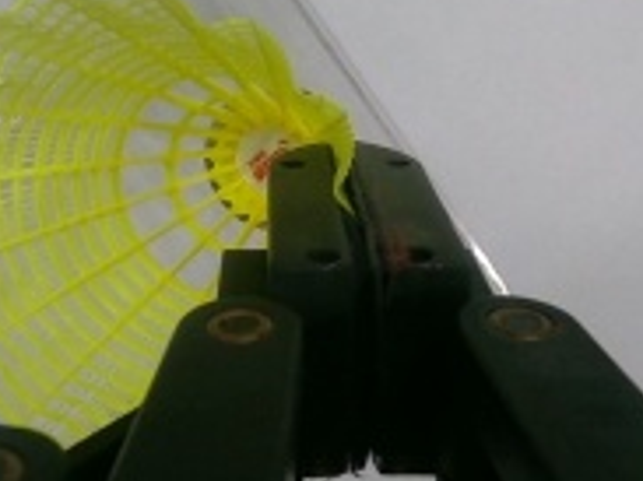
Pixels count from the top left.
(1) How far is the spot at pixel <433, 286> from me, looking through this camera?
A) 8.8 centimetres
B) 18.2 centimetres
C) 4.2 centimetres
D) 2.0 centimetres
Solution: A
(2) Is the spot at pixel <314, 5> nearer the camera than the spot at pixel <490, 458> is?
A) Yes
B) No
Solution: B
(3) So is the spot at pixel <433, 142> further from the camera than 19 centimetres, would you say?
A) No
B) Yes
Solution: B
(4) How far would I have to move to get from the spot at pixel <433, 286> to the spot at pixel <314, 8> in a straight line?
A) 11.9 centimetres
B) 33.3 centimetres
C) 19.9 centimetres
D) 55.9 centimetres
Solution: C
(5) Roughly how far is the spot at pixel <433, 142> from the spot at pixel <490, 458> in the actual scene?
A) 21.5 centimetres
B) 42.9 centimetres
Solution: A
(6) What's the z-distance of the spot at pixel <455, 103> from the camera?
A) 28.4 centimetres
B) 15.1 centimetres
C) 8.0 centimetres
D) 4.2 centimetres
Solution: A
